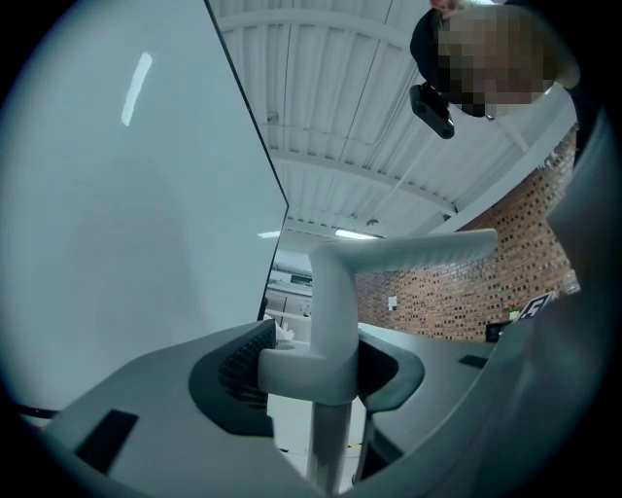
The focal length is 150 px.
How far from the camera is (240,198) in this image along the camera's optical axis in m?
0.456

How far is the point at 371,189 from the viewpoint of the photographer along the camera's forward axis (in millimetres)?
2050

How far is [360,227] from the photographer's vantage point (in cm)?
299.1

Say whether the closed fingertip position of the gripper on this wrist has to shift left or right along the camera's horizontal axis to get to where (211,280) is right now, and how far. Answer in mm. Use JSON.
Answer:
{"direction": "left", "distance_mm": 266}

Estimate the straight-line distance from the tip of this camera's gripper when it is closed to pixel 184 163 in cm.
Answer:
37.8

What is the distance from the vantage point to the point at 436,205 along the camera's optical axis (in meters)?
1.768

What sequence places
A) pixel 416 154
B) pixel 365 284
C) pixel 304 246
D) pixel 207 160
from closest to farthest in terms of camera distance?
pixel 207 160, pixel 416 154, pixel 304 246, pixel 365 284

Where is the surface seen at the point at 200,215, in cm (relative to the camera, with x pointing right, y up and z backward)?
(-25.7, 6.6, -31.0)

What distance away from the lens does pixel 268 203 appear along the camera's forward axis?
0.648 metres

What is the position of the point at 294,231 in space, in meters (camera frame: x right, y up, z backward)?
(-0.280, 0.265, -3.590)

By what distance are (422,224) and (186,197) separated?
3.399 metres

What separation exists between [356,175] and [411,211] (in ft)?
4.578

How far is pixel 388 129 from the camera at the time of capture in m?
1.248

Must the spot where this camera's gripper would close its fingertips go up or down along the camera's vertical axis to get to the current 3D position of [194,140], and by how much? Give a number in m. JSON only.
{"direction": "up", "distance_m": 0.292}

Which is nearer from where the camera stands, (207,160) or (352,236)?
(207,160)

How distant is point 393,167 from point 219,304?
88.00 inches

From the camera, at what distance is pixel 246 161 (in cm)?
45.7

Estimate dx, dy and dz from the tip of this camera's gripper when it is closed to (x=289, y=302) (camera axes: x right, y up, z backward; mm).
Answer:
(-475, -1560, -3704)

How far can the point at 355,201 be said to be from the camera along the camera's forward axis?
237.2 cm

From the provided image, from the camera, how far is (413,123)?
3.565 ft

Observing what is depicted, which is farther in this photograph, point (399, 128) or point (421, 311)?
point (421, 311)

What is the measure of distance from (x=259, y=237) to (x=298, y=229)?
2594mm

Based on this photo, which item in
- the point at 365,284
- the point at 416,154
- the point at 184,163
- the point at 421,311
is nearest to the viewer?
the point at 184,163

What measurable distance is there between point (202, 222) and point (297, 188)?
218.5cm

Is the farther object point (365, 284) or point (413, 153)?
point (365, 284)

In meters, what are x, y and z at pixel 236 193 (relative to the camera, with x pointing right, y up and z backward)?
(-0.224, 0.160, -0.434)

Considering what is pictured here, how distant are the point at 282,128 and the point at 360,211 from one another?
6.021 feet
